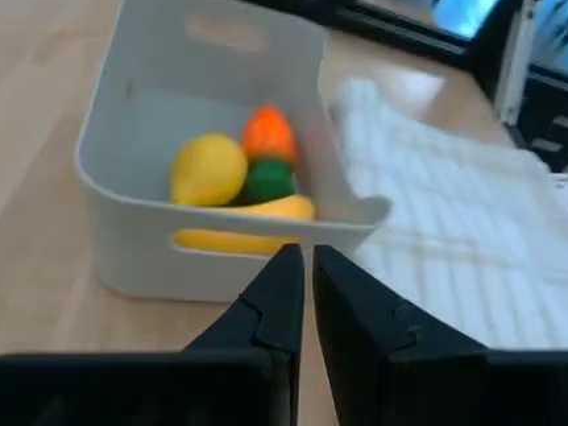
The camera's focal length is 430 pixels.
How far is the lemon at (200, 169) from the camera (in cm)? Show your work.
Actual span: about 4.3 cm
Opposite edges: (173, 169), (247, 169)
Span in pixels = 247 - 173 = 74 px
Distance from the camera = focal length * actual span / span in pixels = 430 * 4.3 / 74 = 25.0 cm
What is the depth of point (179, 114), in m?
0.32
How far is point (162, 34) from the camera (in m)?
0.28
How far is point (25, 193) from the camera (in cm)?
23.8
